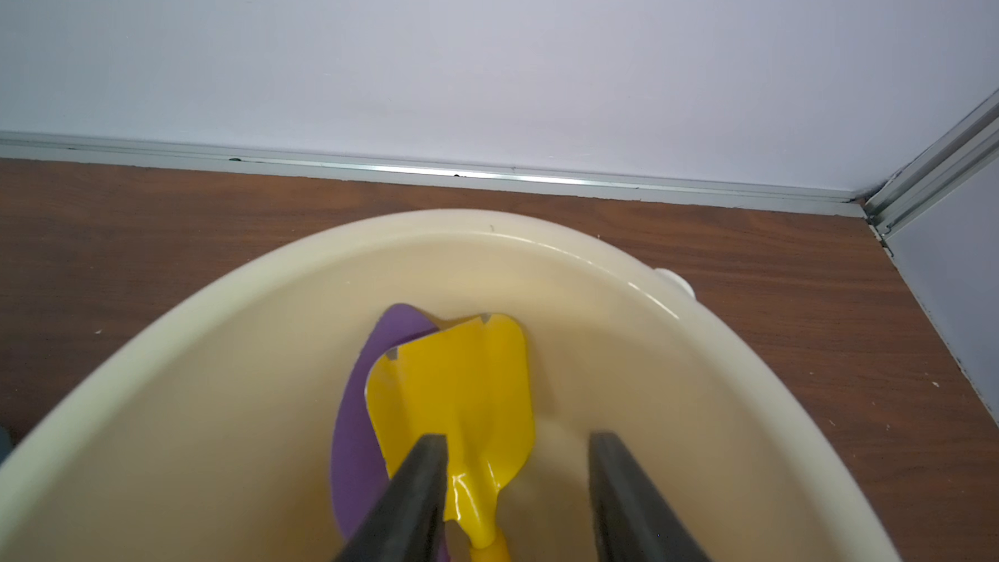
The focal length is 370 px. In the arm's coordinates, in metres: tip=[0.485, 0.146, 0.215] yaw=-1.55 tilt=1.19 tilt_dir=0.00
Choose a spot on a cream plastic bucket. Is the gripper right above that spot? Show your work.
Cream plastic bucket: at (169, 471)
Where the gripper would land: (493, 498)
Gap right in the image ≈ -0.100 m
Gap up in the image ≈ 0.000 m
Image right, in the arm's axes = (cos(yaw), sin(yaw)) = (cos(-1.55), sin(-1.55)) = (0.021, -1.000)
Image up, in the arm's axes = (-sin(yaw), cos(yaw)) = (1.000, 0.021)
Move = gap right × image right + gap up × image up = -0.100 × (0.021, -1.000) + 0.000 × (1.000, 0.021) = (-0.002, 0.100) m
Target = tip + move = (0.485, 0.146) + (-0.002, 0.100) = (0.483, 0.246) m
Length of the move = √((-0.002)² + 0.100²) = 0.100 m
Lined up (within 0.02 m)? 0.100 ≥ 0.02, so no
